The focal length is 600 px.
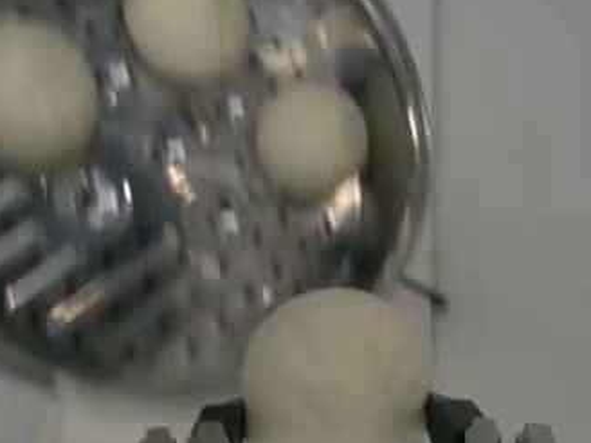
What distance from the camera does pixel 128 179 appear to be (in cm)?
35.7

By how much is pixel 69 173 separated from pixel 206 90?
102 mm

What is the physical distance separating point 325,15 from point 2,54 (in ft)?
0.662

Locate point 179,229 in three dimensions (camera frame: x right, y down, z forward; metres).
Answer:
(-0.070, 0.005, 0.364)

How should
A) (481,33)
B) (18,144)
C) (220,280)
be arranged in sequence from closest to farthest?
(18,144)
(220,280)
(481,33)

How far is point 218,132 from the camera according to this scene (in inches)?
15.31

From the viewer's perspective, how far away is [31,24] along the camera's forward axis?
0.321 metres

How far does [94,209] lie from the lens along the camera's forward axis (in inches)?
13.51

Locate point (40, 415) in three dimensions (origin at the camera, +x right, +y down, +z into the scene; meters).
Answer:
(-0.188, 0.143, 0.433)

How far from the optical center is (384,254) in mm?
345

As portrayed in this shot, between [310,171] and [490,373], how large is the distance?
0.256m

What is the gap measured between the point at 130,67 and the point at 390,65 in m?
0.158

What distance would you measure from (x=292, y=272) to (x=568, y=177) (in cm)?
25.0

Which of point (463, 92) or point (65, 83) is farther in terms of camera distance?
point (463, 92)

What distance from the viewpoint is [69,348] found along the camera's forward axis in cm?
31.8

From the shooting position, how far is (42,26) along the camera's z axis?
12.89 inches

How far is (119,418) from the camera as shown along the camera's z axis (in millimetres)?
269

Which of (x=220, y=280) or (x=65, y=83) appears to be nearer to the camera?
(x=65, y=83)

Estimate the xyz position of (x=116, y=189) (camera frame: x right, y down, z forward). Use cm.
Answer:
(-10.4, -1.8, 35.2)

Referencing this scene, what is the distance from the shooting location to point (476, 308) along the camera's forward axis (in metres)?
0.537

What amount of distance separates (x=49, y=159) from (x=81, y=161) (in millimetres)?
21

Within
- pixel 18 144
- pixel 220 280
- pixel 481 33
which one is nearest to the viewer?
pixel 18 144
